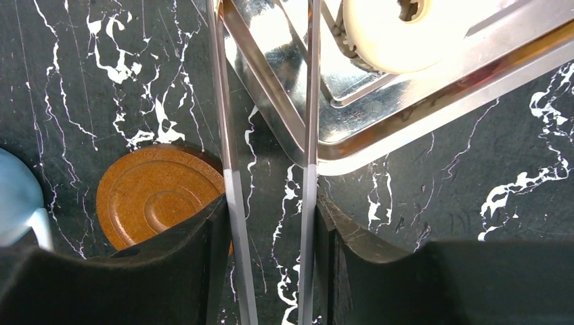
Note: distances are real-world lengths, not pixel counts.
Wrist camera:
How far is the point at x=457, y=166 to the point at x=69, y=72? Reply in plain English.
The distance from the point at x=457, y=166 to the point at x=69, y=72 is 27.9 centimetres.
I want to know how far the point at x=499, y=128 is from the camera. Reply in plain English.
Measured from the camera, the point at x=499, y=128 is 20.0 centimetres away.
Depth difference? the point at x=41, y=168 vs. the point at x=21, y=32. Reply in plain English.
The depth offset of the point at x=41, y=168 relative to the point at x=21, y=32 is 3.4 centimetres.
